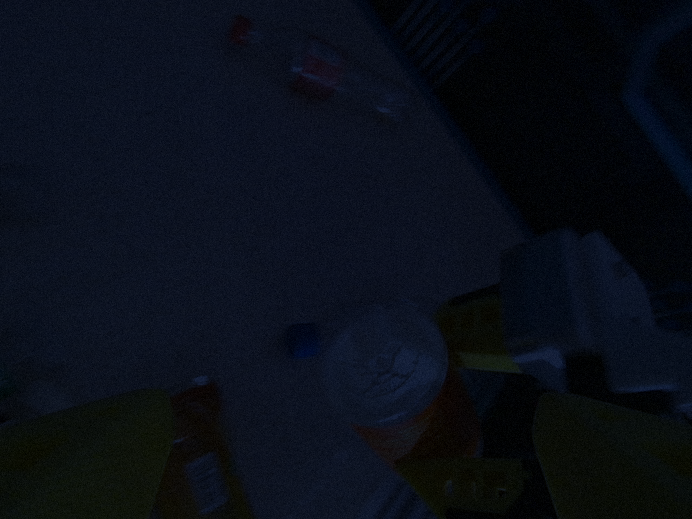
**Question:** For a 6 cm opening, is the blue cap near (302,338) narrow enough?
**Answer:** yes

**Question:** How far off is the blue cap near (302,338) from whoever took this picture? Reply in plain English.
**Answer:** Depth: 36.3 cm.

